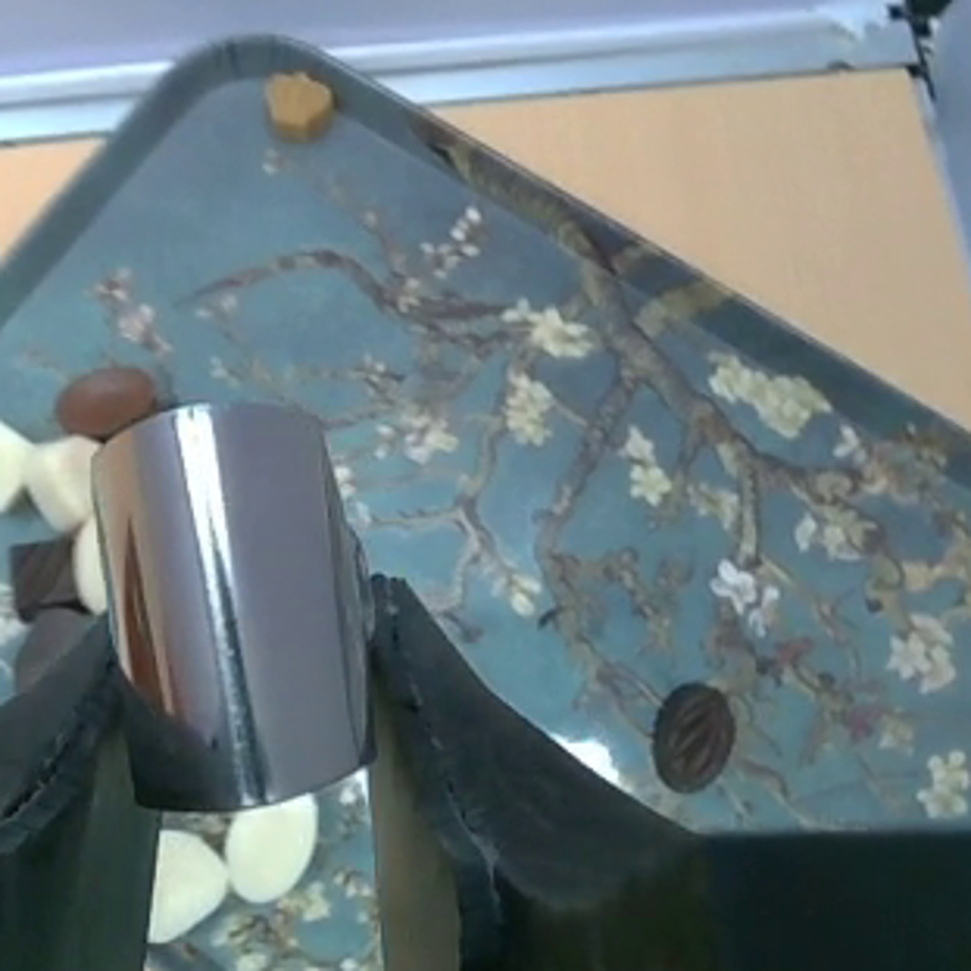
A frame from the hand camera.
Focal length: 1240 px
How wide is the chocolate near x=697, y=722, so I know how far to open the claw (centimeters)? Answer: 2.5 centimeters
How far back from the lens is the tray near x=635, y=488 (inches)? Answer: 17.5 inches
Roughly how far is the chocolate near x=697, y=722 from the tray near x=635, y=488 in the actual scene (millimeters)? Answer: 86 millimeters
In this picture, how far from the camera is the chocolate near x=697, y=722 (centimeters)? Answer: 40.3 centimeters
